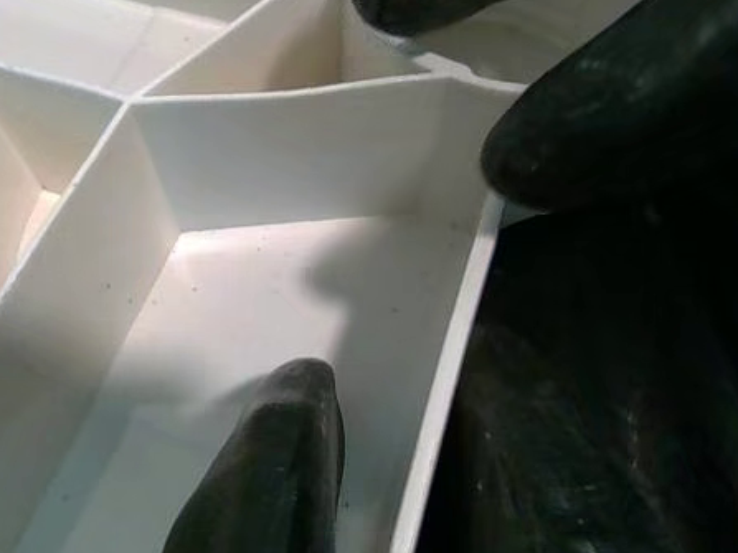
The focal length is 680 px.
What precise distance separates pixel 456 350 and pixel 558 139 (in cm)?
2.7

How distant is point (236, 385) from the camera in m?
0.122

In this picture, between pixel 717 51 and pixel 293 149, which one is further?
pixel 293 149

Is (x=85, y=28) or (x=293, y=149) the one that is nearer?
(x=293, y=149)

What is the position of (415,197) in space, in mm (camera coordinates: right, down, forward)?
(9, -15, 132)

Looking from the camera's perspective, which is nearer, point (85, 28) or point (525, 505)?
point (525, 505)

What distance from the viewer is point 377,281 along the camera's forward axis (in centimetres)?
13.2

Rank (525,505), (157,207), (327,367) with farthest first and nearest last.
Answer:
(157,207), (327,367), (525,505)

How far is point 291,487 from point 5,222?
0.347 feet

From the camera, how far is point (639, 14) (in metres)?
0.074

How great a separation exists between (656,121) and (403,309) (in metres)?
0.063

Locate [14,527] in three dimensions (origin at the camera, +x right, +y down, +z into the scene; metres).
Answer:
(-0.059, 0.042, 0.106)

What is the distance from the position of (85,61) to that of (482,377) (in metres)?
0.146

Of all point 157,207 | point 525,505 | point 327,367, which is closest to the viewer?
point 525,505

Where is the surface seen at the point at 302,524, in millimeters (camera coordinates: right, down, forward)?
(-6, 23, 62)

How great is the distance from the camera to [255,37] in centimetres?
13.8

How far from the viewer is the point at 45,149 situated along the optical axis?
0.141 m

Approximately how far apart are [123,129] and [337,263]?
4.8 centimetres

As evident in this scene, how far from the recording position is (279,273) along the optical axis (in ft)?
0.444

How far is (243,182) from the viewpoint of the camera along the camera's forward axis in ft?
0.432

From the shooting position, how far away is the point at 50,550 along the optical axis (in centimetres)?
10.7

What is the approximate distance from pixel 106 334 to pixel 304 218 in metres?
0.046

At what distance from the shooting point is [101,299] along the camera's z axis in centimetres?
12.1
